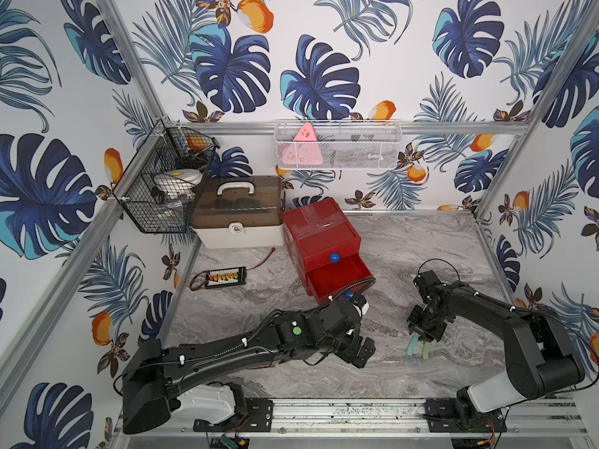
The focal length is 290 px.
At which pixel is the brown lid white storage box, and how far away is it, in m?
(226, 212), 0.989 m
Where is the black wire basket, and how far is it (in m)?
(159, 193), 0.862 m
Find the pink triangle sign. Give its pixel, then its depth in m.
(307, 135), 0.901 m
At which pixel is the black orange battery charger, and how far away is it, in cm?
(225, 277), 101.2 cm
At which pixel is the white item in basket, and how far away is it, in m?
(181, 184), 0.817 m
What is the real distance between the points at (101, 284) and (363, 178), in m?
0.91
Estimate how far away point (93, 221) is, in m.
0.67
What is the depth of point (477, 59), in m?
0.81
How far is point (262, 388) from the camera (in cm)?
80.8
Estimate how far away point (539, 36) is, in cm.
77.0
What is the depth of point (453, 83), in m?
0.86
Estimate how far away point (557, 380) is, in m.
0.45
